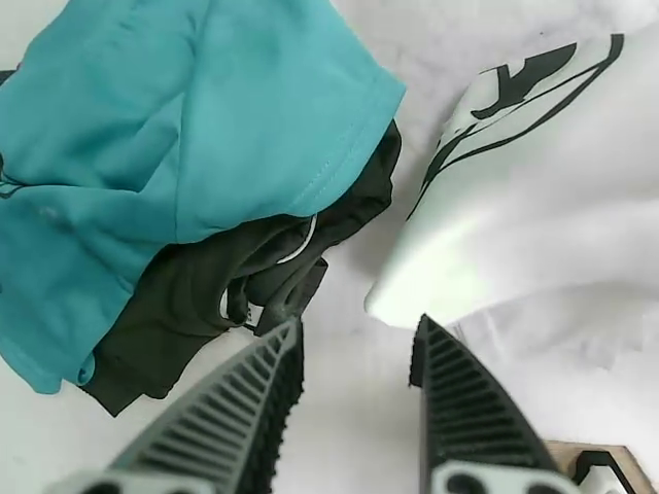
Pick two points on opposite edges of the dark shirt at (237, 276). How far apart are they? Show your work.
Real span ≈ 19.2 cm
Opposite edges: (94, 364), (392, 183)
Span in the image = sqrt((392 - 94)^2 + (364 - 183)^2) = 349 px
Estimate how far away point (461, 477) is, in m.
0.073
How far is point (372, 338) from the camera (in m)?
0.261
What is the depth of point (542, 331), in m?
0.243
